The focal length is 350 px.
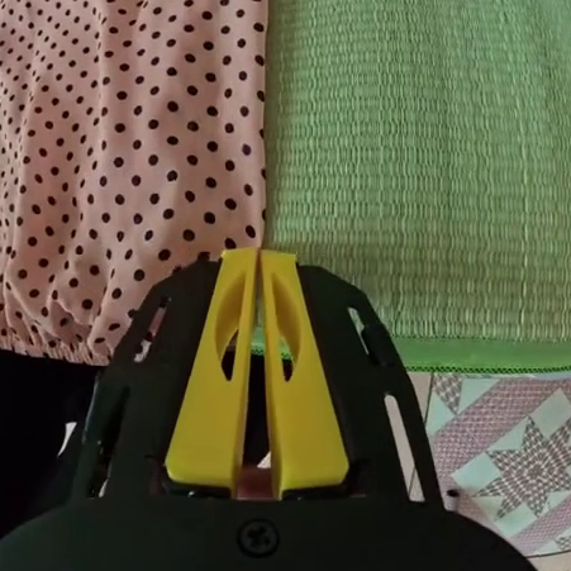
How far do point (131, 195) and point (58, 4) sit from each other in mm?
194

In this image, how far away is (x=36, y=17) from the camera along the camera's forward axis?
0.631 ft

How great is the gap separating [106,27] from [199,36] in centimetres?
6.9

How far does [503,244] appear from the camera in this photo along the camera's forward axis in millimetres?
152

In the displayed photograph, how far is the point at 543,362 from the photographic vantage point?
15.1 cm

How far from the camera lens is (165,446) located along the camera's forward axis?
6.3 cm

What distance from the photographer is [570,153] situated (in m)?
0.140

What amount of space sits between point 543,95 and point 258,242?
17.0 cm

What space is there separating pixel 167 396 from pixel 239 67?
169 mm

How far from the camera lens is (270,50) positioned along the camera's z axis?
0.170 m

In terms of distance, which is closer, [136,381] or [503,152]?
[136,381]

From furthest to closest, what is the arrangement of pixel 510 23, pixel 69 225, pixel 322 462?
1. pixel 69 225
2. pixel 510 23
3. pixel 322 462

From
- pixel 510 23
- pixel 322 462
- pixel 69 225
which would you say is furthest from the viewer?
pixel 69 225

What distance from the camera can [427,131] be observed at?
0.156 metres

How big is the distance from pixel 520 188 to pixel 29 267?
283mm

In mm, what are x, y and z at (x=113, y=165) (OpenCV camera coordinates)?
(-97, -68, 179)

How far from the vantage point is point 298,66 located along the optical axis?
0.549 feet

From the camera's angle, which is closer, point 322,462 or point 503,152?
point 322,462

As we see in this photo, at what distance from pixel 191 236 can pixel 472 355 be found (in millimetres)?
152

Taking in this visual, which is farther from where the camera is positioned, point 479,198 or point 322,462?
point 479,198

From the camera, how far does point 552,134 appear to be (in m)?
0.142

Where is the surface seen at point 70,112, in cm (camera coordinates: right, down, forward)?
(-14.2, -11.4, 19.0)

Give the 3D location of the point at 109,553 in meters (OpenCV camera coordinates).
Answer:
(-0.026, 0.041, 0.041)
